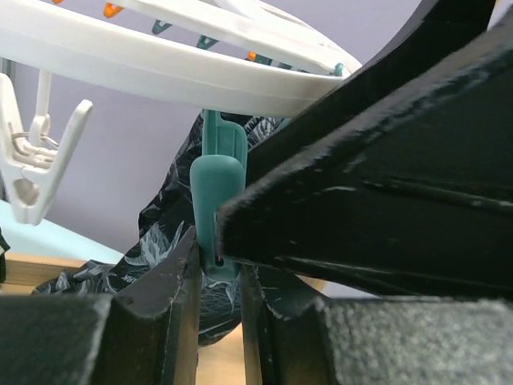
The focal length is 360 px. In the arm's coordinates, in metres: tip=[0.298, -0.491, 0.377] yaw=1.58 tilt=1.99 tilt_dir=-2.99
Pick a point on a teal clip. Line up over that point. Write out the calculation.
Teal clip: at (219, 191)
Spot straight below the gripper: (216, 232)
Offset right in the picture ≈ -0.007 m
Offset up in the picture ≈ -0.020 m (measured in the arm's xy plane; from this camera angle, the point appears above the landing spot)
Picture right, in the arm's axes = (cos(yaw), sin(yaw)) = (cos(1.58), sin(1.58)) = (-0.009, 1.000)
Picture up, in the arm's axes = (-sin(yaw), cos(yaw)) = (-1.000, -0.009)
Move = offset right × picture right + offset up × picture up = -0.007 × (-0.009, 1.000) + (-0.020) × (-1.000, -0.009) = (0.020, -0.007) m
New position = tip + move = (0.298, -0.491) + (0.020, -0.007) = (0.318, -0.498) m
Distance to move = √(0.020² + (-0.007)²) = 0.021 m
Lined up before the move (within 0.02 m)? 0.021 ≥ 0.02, so no
